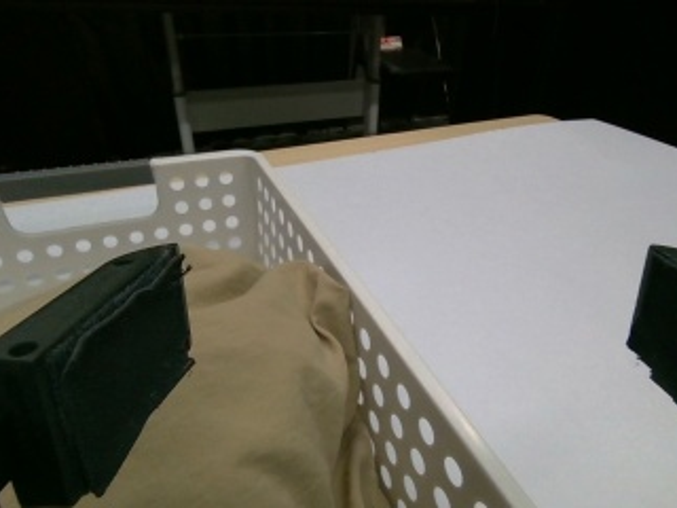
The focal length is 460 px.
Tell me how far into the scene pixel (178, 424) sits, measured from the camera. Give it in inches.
4.5
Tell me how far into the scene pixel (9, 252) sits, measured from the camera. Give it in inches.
10.9
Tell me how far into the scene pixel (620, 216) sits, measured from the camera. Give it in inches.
16.4
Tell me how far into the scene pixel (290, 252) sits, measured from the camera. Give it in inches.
10.0
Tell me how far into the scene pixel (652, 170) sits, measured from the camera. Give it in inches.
20.5
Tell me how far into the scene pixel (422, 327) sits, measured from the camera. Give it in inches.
11.2
